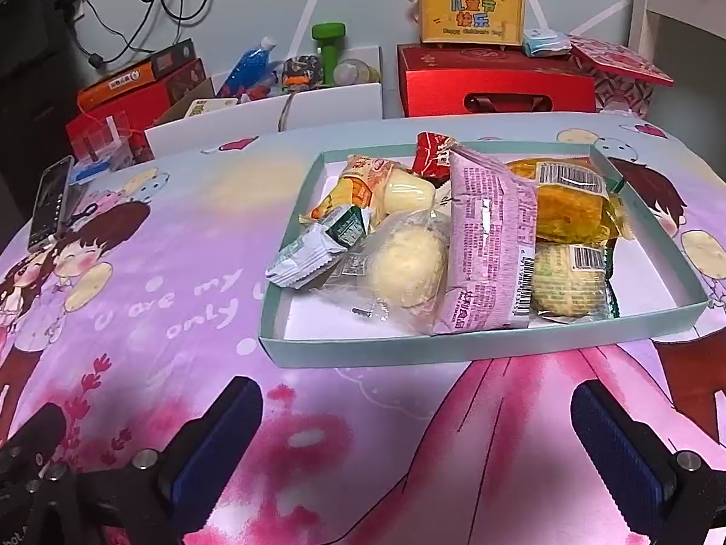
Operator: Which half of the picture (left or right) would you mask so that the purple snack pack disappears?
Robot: Right
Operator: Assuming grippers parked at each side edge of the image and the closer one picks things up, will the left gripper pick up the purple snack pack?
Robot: No
